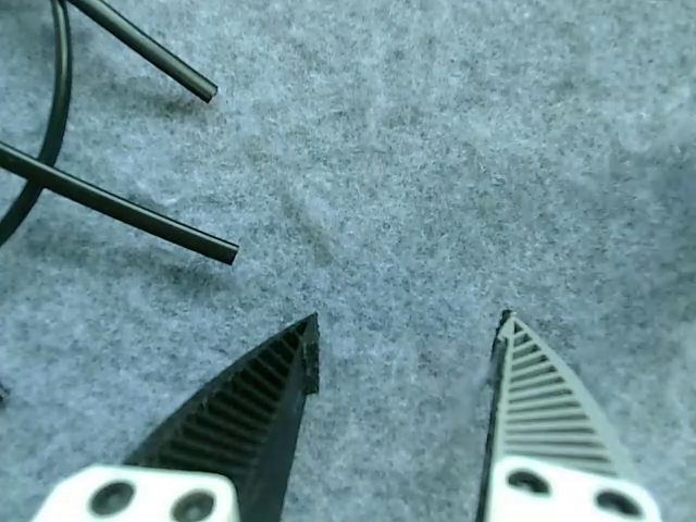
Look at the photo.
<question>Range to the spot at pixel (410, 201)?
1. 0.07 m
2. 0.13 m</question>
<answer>2. 0.13 m</answer>
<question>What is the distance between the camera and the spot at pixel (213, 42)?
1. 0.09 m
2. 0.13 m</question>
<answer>2. 0.13 m</answer>
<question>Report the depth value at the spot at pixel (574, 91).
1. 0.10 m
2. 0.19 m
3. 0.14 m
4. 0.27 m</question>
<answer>3. 0.14 m</answer>
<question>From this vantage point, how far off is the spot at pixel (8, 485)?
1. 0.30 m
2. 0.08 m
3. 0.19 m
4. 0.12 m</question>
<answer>4. 0.12 m</answer>
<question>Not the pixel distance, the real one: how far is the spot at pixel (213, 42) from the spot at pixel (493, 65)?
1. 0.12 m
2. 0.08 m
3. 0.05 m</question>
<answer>2. 0.08 m</answer>
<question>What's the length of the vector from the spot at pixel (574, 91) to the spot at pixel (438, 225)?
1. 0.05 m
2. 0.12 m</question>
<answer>1. 0.05 m</answer>
